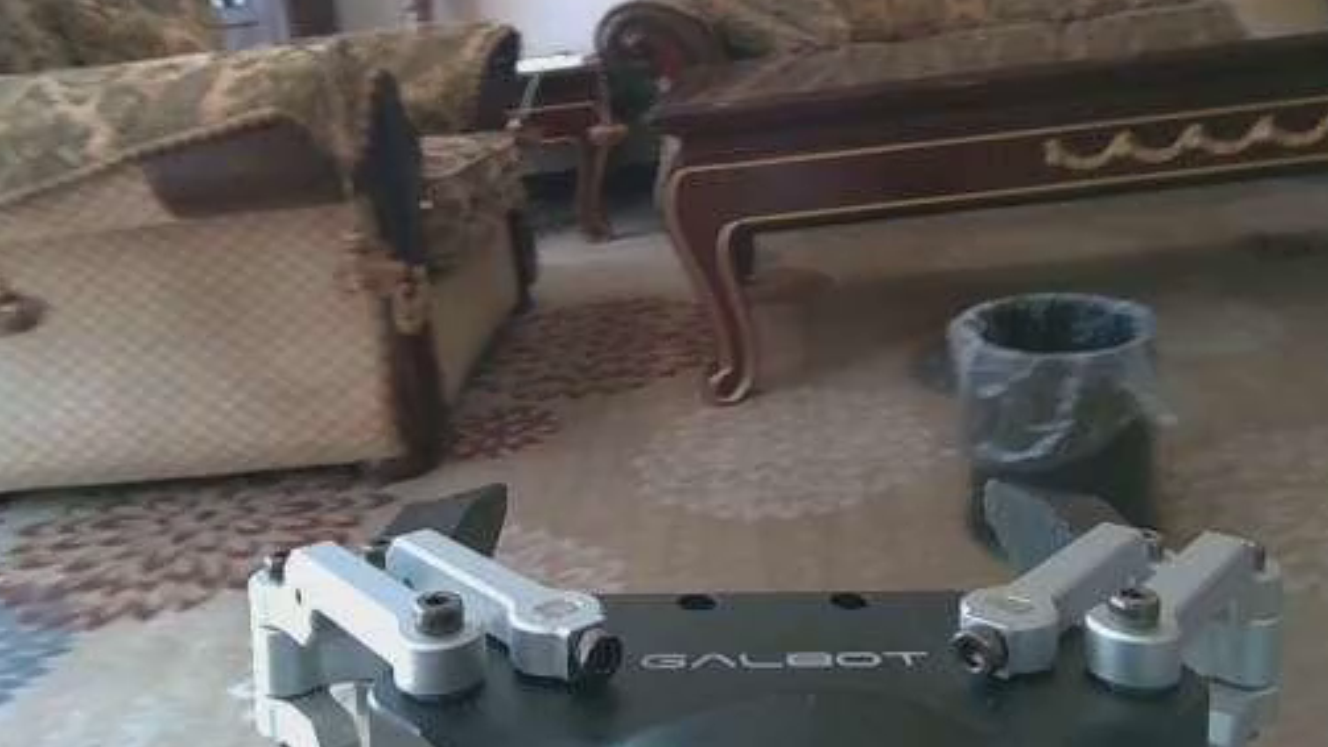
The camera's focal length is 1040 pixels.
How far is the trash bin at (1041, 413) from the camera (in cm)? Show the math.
Real size: about 20.5 cm
Edge pixels: (965, 417), (1161, 408)
Size in pixels = sqrt((1161 - 965)^2 + (417 - 408)^2) = 196 px
Distance from the camera = focal length * real size / size in pixels = 1040 * 20.5 / 196 = 108.8 cm
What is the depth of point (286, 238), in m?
1.464
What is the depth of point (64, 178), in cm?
132.5
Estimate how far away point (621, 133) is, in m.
2.888
